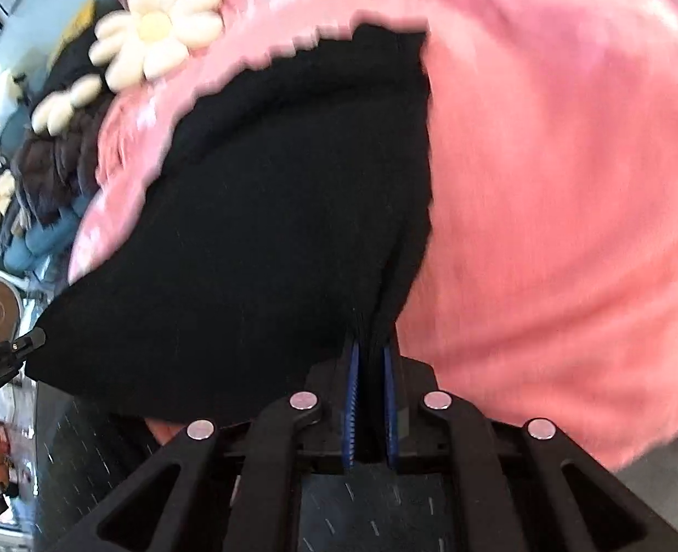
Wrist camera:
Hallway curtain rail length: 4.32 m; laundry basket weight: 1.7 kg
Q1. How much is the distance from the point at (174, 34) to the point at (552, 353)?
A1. about 125.6 centimetres

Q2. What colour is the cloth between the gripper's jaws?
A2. The cloth between the jaws is black.

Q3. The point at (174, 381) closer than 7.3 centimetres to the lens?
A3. no

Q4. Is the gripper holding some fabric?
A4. Yes, it is.

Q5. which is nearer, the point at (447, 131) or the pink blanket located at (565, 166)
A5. the pink blanket located at (565, 166)

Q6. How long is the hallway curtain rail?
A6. The hallway curtain rail is 4.32 m long.

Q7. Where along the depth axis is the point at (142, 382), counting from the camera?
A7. about 17.6 centimetres

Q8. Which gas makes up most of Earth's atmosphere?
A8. Nitrogen.

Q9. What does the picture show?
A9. A robot gripper pinches a piece of black cloth over a larger pink cloth, with flower-shaped soft items and other fabrics piled at the upper left.

